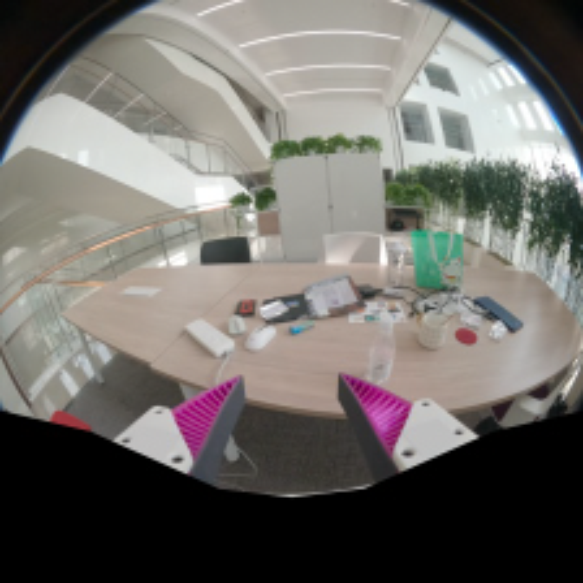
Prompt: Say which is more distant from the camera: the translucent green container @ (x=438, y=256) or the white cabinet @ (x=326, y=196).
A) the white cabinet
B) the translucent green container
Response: A

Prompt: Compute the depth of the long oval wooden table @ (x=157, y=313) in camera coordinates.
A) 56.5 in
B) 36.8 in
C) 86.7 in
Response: B

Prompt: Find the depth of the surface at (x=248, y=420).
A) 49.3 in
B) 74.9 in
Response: A

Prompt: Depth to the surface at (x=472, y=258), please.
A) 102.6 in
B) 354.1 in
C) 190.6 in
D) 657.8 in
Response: A

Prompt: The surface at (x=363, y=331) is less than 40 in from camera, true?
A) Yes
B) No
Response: A

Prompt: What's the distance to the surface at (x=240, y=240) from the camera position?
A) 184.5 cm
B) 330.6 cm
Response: A

